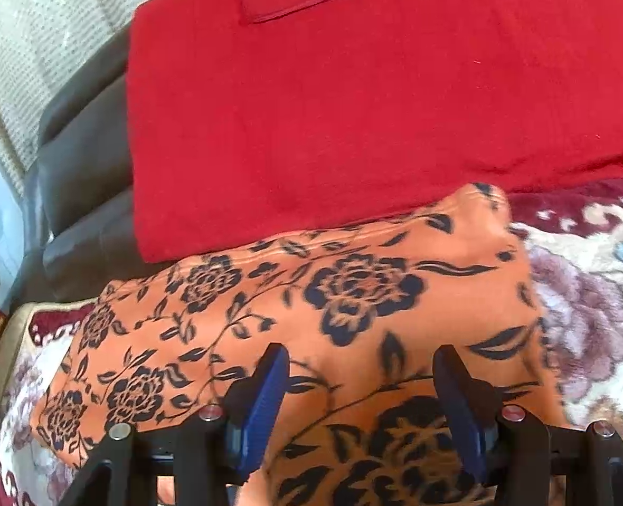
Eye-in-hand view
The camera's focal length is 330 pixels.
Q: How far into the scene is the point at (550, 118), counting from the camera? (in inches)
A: 10.4 in
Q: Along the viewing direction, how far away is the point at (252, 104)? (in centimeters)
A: 36.4 cm
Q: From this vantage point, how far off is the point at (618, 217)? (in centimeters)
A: 19.4 cm
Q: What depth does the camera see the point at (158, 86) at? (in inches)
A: 15.5 in
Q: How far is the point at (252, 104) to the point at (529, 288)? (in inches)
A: 13.9 in
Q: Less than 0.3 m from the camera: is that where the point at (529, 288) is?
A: Yes
